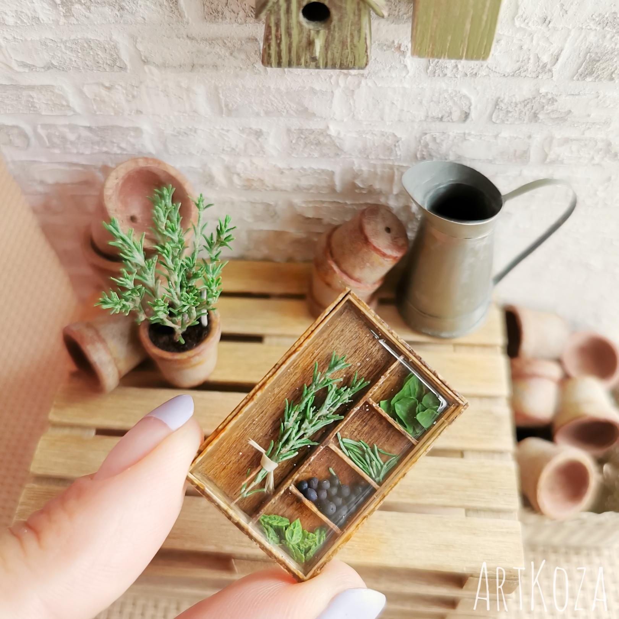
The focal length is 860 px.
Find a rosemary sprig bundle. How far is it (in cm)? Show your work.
Pixel: (307, 417)
Edge pixels: (242, 497), (350, 364)
Apparent span = sqrt((350 - 242)^2 + (497 - 364)^2) = 171 px
Actual span: about 3.0 cm
Distance = focal length * actual span / apparent span = 860 * 3.0 / 171 = 15.1 cm
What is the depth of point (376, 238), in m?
0.175
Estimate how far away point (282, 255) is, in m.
0.212
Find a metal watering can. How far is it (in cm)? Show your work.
Pixel: (457, 246)
Edge pixels: (431, 334), (478, 172)
Apparent span = sqrt((478 - 431)^2 + (334 - 172)^2) = 169 px
Actual span: about 3.5 cm
Distance = focal length * actual span / apparent span = 860 * 3.5 / 169 = 17.8 cm
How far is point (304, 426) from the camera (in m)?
0.151
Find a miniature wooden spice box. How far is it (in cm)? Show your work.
Pixel: (325, 438)
Edge pixels: (245, 532), (404, 343)
Apparent span = sqrt((404 - 245)^2 + (532 - 343)^2) = 247 px
Actual span: about 4.4 cm
Distance = focal length * actual span / apparent span = 860 * 4.4 / 247 = 15.3 cm
